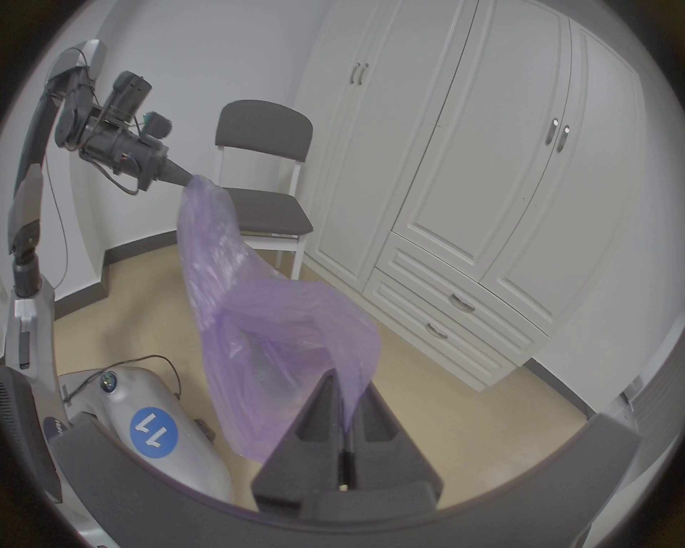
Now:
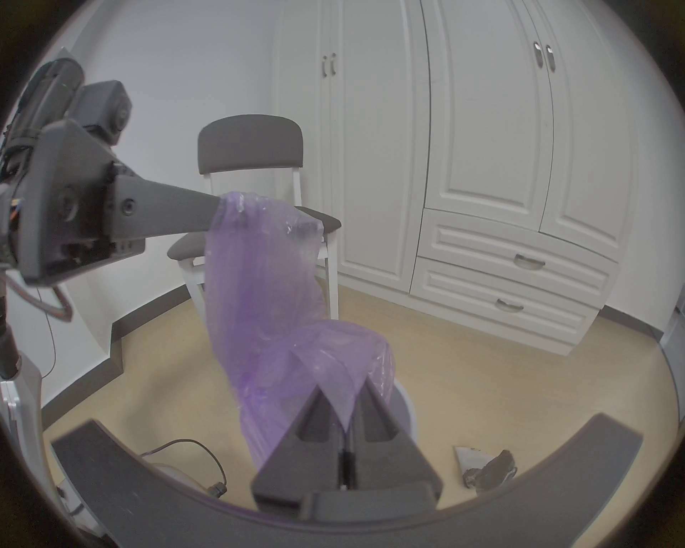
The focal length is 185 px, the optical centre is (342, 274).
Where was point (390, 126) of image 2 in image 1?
[387, 152]
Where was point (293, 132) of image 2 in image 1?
[305, 130]
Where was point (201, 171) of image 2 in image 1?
[216, 143]
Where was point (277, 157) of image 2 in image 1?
[284, 149]
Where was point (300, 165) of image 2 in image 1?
[302, 160]
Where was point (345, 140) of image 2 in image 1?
[348, 150]
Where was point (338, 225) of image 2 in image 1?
[311, 229]
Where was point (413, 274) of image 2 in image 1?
[368, 279]
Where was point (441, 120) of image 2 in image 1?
[431, 163]
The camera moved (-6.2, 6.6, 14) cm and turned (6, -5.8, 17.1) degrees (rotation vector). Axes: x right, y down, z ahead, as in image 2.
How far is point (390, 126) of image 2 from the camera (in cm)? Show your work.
Match in image 1: (387, 152)
Lens distortion: too large to triangulate
Depth ≈ 52.9 cm
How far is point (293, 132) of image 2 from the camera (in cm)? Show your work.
Match in image 1: (305, 130)
Lens distortion: too large to triangulate
Depth ≈ 57.4 cm
